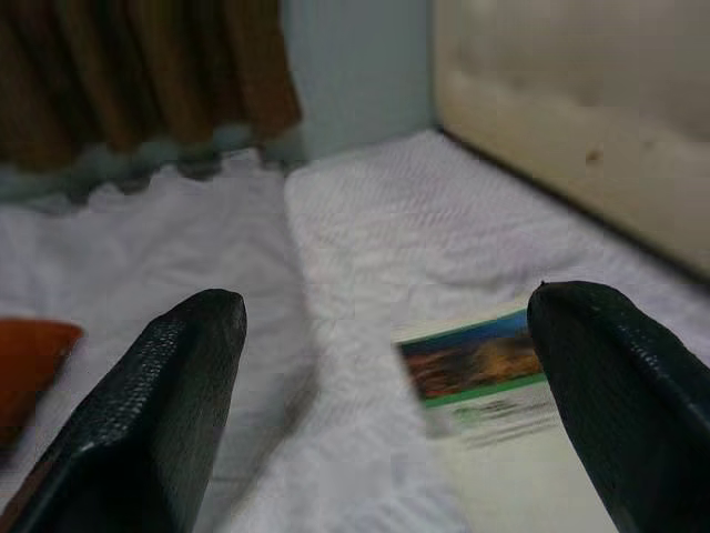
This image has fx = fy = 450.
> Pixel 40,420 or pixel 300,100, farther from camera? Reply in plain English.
Between pixel 40,420 and pixel 300,100, the more distant from the lens is pixel 300,100.
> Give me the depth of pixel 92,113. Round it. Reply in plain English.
Pixel 92,113 is at a depth of 88 cm.
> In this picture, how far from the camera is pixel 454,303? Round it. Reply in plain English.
In this image, the depth of pixel 454,303 is roughly 57 cm.
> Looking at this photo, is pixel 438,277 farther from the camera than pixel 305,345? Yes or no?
Yes
